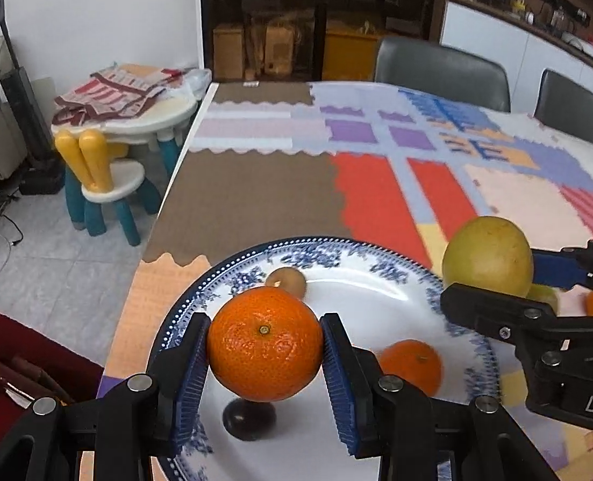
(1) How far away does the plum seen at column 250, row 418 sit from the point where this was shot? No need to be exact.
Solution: 14 cm
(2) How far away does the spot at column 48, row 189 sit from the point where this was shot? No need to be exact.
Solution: 136 cm
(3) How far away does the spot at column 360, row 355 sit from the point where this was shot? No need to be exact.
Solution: 9 cm
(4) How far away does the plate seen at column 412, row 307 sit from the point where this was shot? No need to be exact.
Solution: 22 cm
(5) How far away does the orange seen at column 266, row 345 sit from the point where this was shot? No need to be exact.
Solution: 9 cm
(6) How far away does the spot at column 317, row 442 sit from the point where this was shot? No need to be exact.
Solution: 16 cm
